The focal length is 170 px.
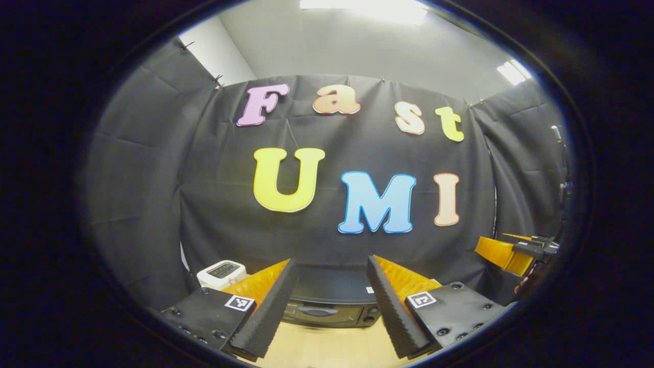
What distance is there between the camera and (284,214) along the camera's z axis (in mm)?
745

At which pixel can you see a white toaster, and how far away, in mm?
(222, 270), 461 mm

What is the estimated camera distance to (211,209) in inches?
28.36

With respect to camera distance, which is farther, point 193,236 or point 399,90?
point 399,90

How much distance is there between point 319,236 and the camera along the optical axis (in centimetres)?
73.6

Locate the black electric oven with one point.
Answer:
[327, 301]

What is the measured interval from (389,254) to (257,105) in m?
1.220

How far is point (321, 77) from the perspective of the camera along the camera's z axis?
0.862 m

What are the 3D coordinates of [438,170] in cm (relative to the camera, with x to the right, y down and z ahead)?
(63.1, -10.0, 76.4)

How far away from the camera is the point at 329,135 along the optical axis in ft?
2.621

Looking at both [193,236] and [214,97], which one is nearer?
[193,236]

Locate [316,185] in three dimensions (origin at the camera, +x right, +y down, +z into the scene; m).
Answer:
(-0.051, -0.001, 0.764)

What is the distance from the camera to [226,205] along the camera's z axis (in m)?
0.736

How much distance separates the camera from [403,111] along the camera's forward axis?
815 mm

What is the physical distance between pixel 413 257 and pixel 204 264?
1.207 metres

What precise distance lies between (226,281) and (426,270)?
993mm

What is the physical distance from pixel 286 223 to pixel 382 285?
69.3 cm

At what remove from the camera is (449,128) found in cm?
79.1
